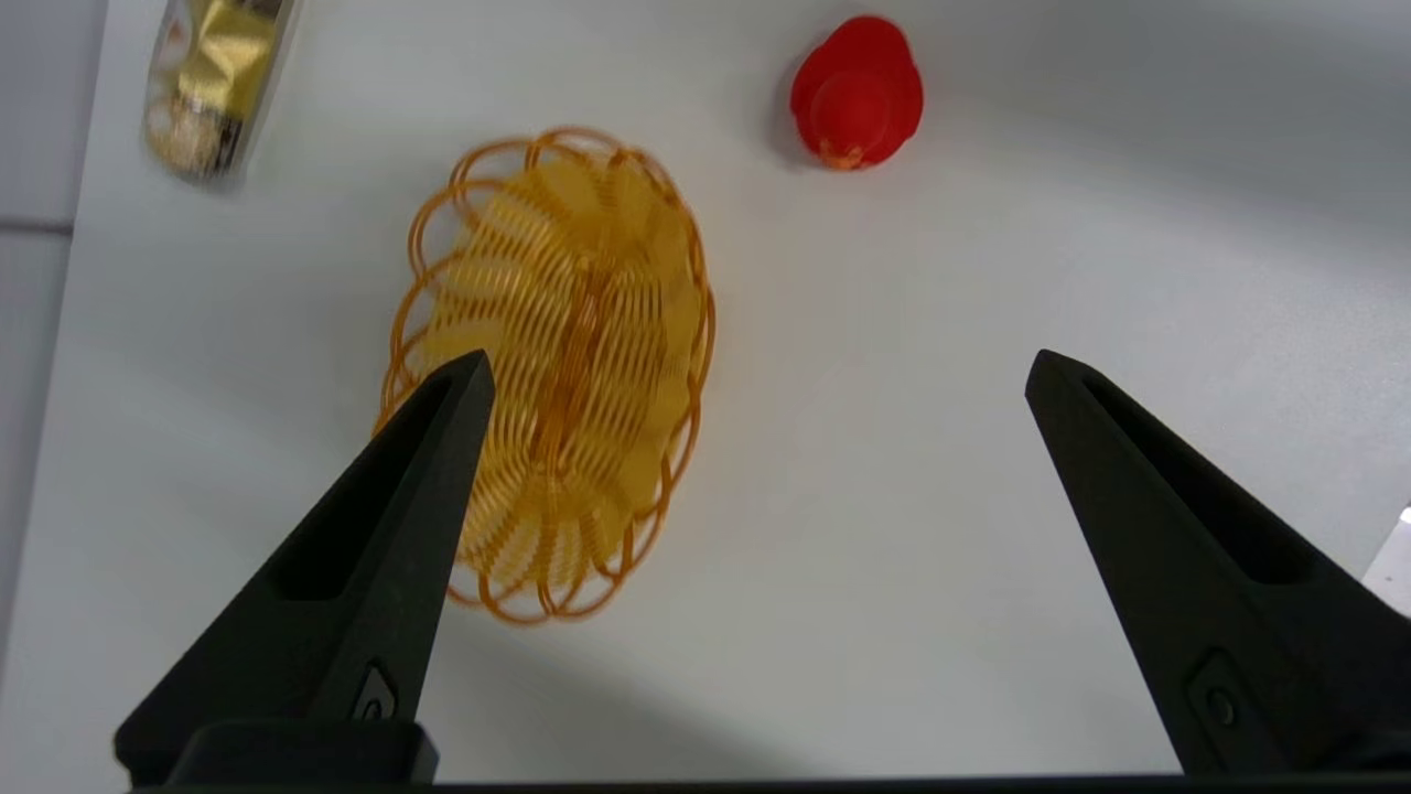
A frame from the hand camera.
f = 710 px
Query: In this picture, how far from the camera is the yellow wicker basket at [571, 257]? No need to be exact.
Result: Estimated at 280 mm.
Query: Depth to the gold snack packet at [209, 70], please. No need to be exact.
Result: It's 294 mm away.
